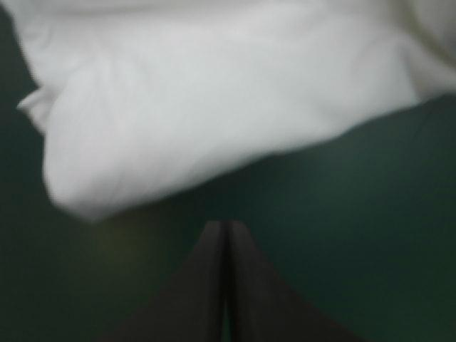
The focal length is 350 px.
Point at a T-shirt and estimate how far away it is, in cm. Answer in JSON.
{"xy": [214, 107], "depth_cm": 22.0}
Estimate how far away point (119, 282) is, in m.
0.24
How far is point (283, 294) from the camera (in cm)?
7.5
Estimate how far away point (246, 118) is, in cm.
21.9
